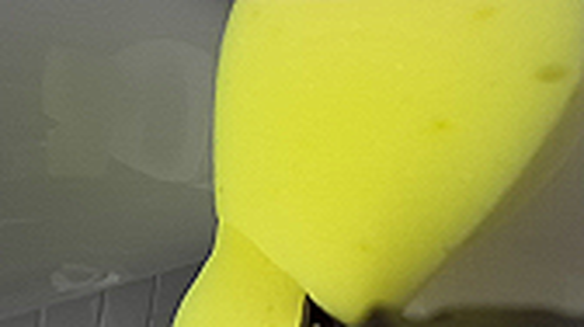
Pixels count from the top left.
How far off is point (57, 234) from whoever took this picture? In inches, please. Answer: 11.3 inches
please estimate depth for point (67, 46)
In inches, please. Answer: 10.1 inches
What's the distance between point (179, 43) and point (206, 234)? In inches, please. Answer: 9.0 inches
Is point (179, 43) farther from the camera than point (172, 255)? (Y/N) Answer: N
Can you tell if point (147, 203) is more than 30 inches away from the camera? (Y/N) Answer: N
